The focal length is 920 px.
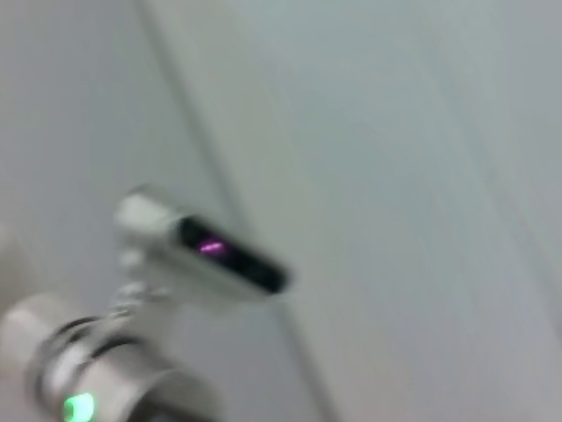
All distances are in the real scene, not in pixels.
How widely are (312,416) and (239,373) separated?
122mm

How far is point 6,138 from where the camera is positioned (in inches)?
51.27

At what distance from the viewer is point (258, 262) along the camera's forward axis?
18.15 inches

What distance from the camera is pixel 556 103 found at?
0.61m

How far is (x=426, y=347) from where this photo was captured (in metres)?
0.94

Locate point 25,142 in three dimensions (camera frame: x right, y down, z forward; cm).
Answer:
(-35.6, -9.6, 130.6)

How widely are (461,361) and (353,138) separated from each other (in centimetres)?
23.7

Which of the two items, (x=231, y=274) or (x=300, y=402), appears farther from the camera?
(x=300, y=402)

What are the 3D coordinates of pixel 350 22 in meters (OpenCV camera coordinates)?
(0.060, -0.162, 0.784)

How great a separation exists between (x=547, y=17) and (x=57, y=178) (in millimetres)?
883

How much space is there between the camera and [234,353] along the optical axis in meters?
1.32

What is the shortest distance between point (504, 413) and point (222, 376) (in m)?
0.54

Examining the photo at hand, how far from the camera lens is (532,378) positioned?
2.611ft

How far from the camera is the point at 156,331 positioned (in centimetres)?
46.9

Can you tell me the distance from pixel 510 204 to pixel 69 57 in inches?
31.39

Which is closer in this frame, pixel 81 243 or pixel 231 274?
pixel 231 274

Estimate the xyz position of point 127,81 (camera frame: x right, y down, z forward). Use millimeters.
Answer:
(-219, -184, 1322)

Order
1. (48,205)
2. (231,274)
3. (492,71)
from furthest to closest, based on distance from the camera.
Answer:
(48,205) → (492,71) → (231,274)

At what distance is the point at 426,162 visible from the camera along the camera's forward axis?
784 mm

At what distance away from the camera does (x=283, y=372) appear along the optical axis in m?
1.33

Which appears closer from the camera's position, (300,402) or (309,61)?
(309,61)

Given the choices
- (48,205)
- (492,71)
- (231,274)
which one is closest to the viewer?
(231,274)

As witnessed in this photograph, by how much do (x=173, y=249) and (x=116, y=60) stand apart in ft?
3.04
